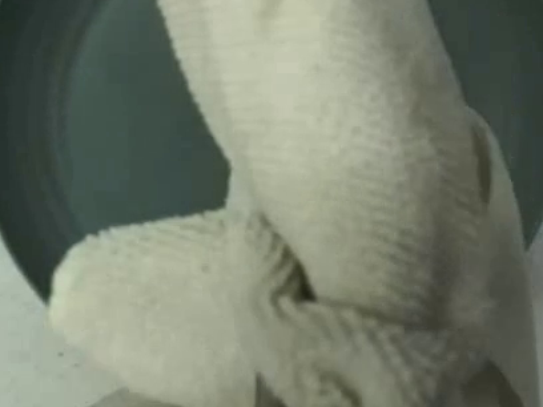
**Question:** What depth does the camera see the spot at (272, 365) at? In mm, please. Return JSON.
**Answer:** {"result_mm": 146}

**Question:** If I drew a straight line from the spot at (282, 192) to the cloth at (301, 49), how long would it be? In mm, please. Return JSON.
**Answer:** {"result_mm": 21}

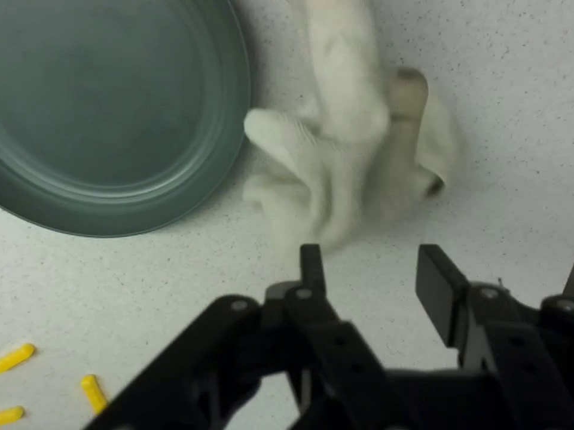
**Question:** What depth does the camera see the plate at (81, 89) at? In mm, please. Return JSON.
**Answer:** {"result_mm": 347}

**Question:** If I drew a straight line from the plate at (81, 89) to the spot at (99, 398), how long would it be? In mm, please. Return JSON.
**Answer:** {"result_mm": 343}

